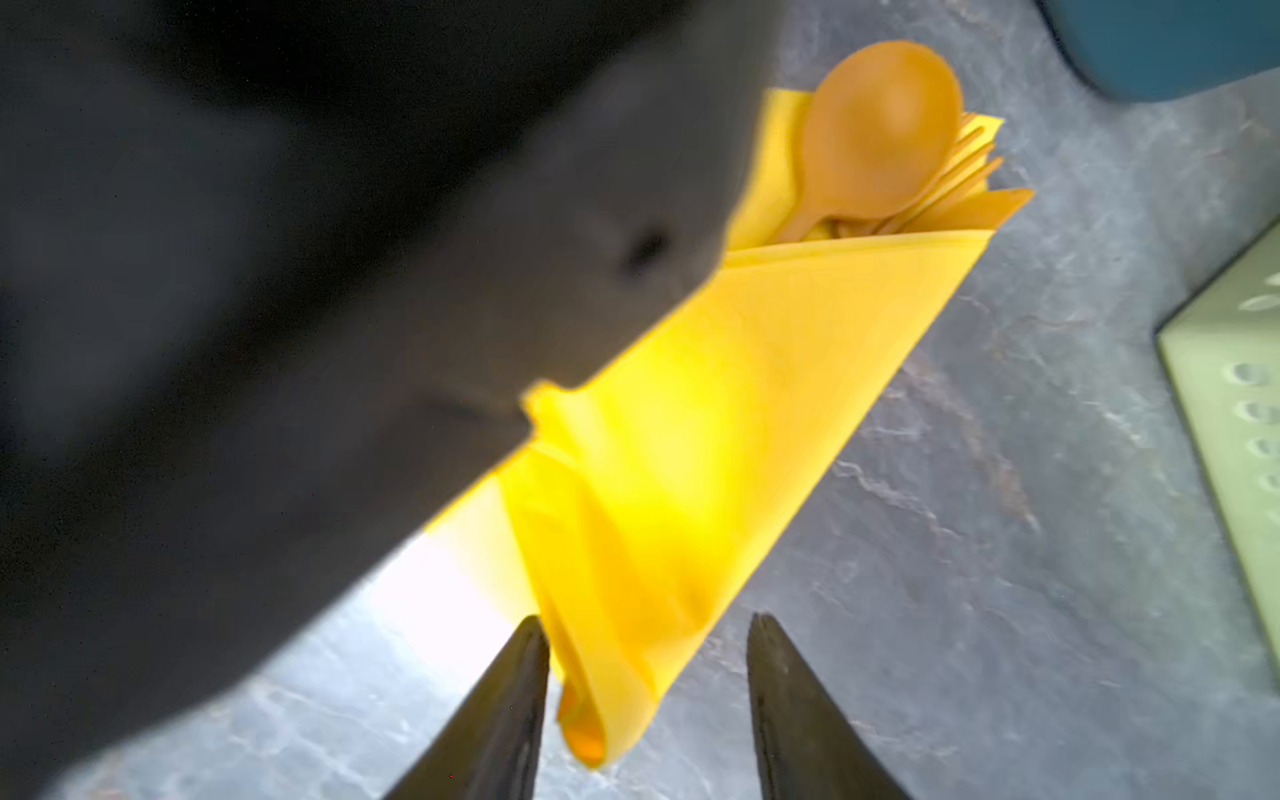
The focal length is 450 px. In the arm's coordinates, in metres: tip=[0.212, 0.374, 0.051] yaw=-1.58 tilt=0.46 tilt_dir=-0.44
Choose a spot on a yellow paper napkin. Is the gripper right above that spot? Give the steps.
Yellow paper napkin: pixel (691, 443)
Where the gripper would land: (614, 559)
Offset right in the image ~ 0.019 m
Offset up in the image ~ 0.035 m
Image right, in the arm's axes = (cos(yaw), sin(yaw)) = (cos(-1.58), sin(-1.58)) = (-0.009, -1.000)
Image up, in the arm's axes = (-sin(yaw), cos(yaw)) = (1.000, -0.009)
Move = offset right * image right + offset up * image up = 0.019 * (-0.009, -1.000) + 0.035 * (1.000, -0.009) = (0.035, -0.019) m
Target = tip + move = (0.212, 0.374) + (0.035, -0.019) = (0.247, 0.355) m
Distance to move = sqrt(0.035**2 + (-0.019)**2) = 0.040 m
Lined up (within 0.02 m)? 0.040 >= 0.02, so no
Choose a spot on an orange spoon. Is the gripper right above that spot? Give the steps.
Orange spoon: pixel (879, 133)
Where the gripper would land: (614, 559)
Offset right in the image ~ 0.071 m
Offset up in the image ~ 0.114 m
Image right, in the arm's axes = (cos(yaw), sin(yaw)) = (cos(-1.58), sin(-1.58)) = (-0.009, -1.000)
Image up, in the arm's axes = (-sin(yaw), cos(yaw)) = (1.000, -0.009)
Move = offset right * image right + offset up * image up = 0.071 * (-0.009, -1.000) + 0.114 * (1.000, -0.009) = (0.113, -0.072) m
Target = tip + move = (0.212, 0.374) + (0.113, -0.072) = (0.325, 0.302) m
Distance to move = sqrt(0.113**2 + (-0.072)**2) = 0.134 m
Lined up (within 0.02 m)? 0.134 >= 0.02, so no
